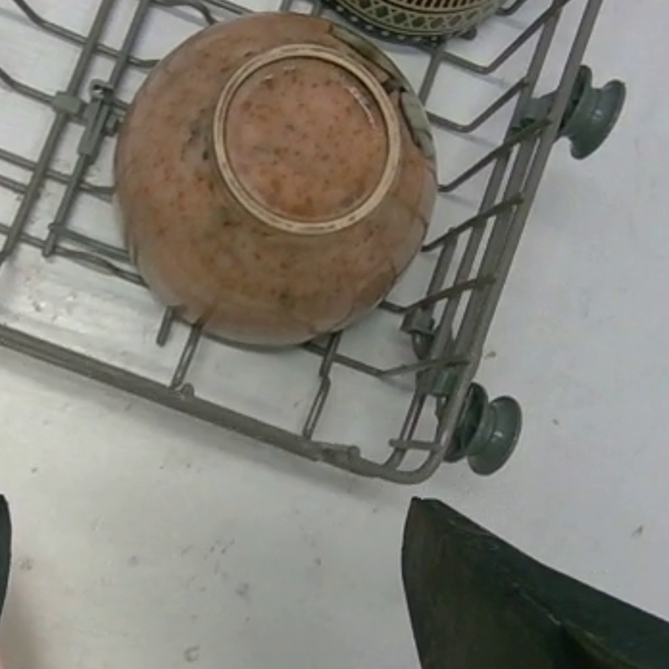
**Question:** Work out how far the speckled terracotta bowl at (275, 156) is from the camera's viewpoint. Use mm. Tell me briefly.
**Answer:** It's about 286 mm away.

**Question:** Is the breadth of the speckled terracotta bowl at (275, 156) smaller than 70 mm? (yes/no)
**Answer:** No

